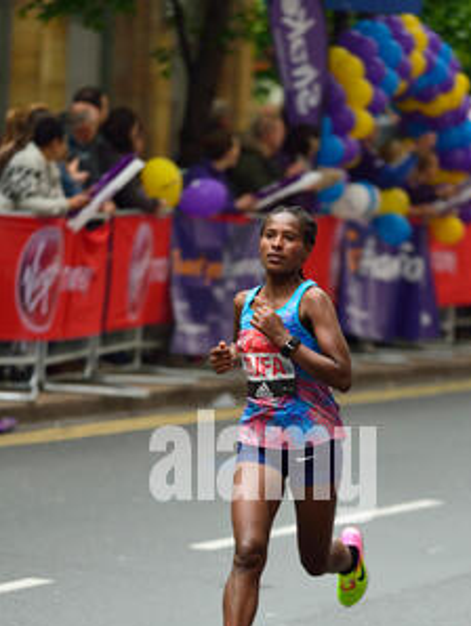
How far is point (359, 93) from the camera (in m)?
19.922
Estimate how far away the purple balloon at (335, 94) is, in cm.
1982.8
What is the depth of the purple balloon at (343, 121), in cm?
1978.1
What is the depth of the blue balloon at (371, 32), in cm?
2037.5
